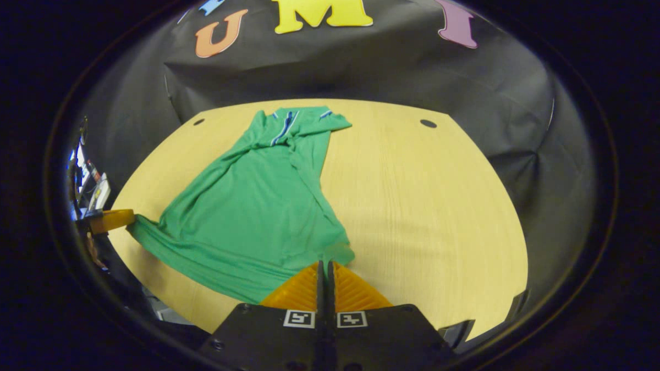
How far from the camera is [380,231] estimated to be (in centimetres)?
22.3

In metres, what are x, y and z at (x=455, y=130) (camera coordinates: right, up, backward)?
(0.408, 0.205, -0.435)

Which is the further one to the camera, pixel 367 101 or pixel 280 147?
pixel 367 101

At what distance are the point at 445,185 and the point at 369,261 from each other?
0.21m

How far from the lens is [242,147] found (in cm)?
33.8

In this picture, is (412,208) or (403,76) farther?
(403,76)

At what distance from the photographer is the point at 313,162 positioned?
1.035 ft

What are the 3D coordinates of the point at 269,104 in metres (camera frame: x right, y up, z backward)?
(-0.226, 0.348, -0.566)

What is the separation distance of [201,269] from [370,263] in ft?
0.76

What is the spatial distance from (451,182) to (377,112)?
0.34m

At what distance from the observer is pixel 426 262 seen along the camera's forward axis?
185mm

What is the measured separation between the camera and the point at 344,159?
327mm

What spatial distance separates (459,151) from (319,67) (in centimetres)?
54.3

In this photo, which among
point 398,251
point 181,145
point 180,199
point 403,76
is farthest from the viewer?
point 403,76

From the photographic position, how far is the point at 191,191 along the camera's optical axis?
0.26 meters

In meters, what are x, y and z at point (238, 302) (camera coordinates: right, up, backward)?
(-0.112, -0.162, -0.146)

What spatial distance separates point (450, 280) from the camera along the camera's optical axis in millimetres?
161

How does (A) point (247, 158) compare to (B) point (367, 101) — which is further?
(B) point (367, 101)

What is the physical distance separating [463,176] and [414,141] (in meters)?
0.15

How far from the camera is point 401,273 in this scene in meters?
0.18

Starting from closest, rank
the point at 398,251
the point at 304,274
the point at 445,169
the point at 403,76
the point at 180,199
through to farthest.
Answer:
the point at 304,274
the point at 398,251
the point at 180,199
the point at 445,169
the point at 403,76

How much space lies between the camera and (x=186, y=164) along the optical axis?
1.079 feet

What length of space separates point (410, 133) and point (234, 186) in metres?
0.42
